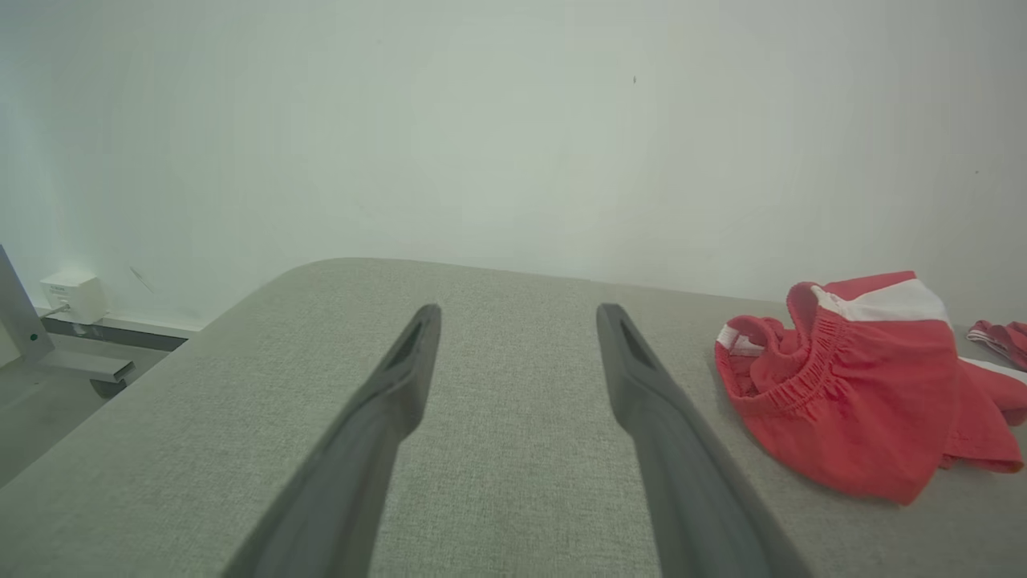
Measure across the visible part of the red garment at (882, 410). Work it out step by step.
Physical span ≈ 14.7 cm
Endpoints: (844, 282), (910, 501)
Span in the image = √((910 - 844)² + (501 - 282)²) = 229 px
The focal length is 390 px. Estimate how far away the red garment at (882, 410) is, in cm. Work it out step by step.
Distance = focal length × physical span / span in the image = 390 × 14.7 / 229 = 25.0 cm
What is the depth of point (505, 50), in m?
0.529
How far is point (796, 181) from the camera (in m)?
0.579
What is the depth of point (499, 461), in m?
0.237
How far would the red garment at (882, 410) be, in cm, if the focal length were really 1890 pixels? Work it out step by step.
Distance = focal length × physical span / span in the image = 1890 × 14.7 / 229 = 121.3 cm
